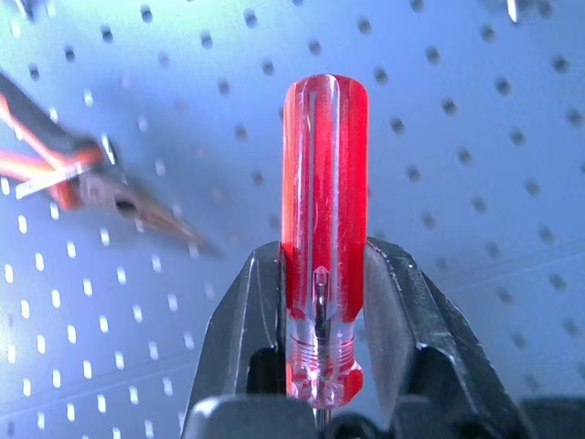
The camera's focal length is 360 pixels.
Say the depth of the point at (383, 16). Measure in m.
0.166 m from the camera.
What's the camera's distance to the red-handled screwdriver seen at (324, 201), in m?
Depth: 0.097 m.
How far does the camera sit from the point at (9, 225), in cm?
It's 18.5 cm away.
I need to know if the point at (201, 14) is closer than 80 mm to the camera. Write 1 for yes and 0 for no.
0
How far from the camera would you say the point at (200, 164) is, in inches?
I'd say 6.7 in.
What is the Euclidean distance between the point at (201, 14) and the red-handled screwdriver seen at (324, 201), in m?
0.133 m or so.
